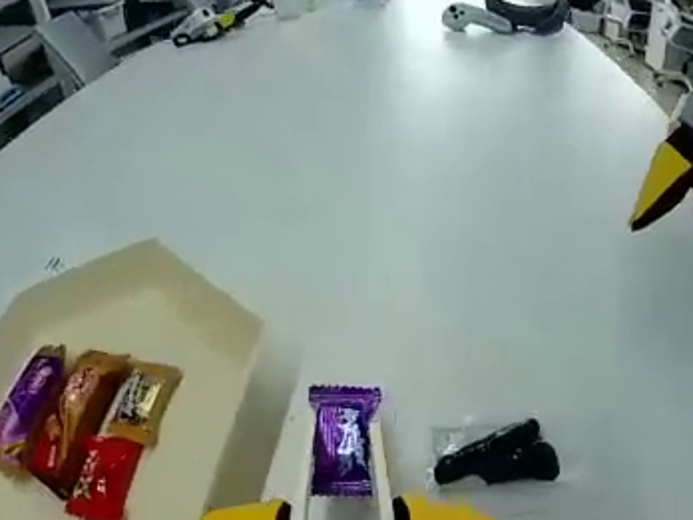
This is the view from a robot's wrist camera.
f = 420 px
| viewer distance to the surface at (287,182) | 32.2 cm |
| the white table at (490,196) z-depth | 28.4 cm |
| the purple wrapped candy at (343,441) distance from the beige hexagonal tray at (202,305) | 10.6 cm |
| camera-nearest of the purple wrapped candy at (343,441) and the surface at (174,176) | the purple wrapped candy at (343,441) |
| 3D dist the surface at (230,136) to the white table at (490,196) | 26.4 cm |
